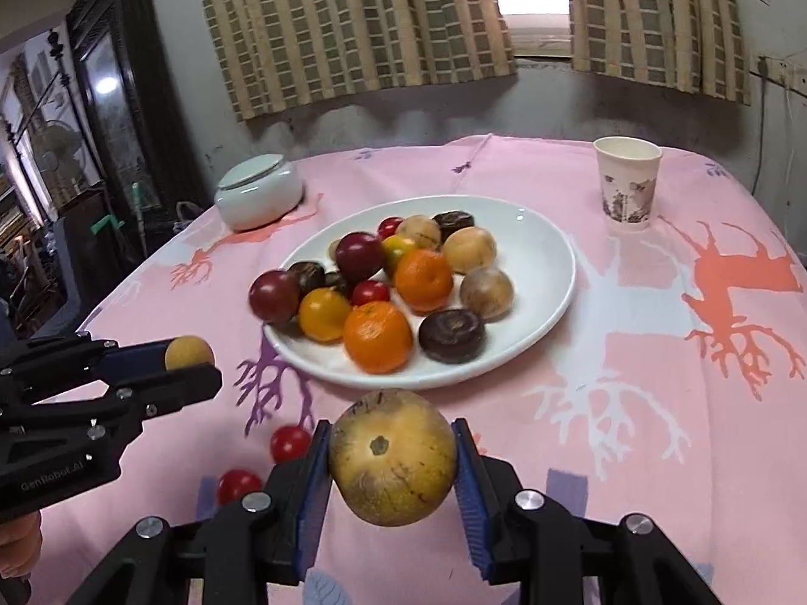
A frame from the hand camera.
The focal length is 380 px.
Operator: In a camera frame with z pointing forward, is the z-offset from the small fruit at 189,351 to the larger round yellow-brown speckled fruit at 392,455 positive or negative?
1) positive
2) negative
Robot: 2)
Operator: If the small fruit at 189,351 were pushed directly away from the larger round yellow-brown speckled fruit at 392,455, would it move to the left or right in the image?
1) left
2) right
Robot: 1)
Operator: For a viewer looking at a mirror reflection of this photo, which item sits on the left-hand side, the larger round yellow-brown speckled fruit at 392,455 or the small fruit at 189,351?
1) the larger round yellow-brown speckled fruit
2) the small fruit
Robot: 1)
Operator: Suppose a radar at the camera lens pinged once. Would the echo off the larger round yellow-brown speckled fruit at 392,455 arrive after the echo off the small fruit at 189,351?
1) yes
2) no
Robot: 2)
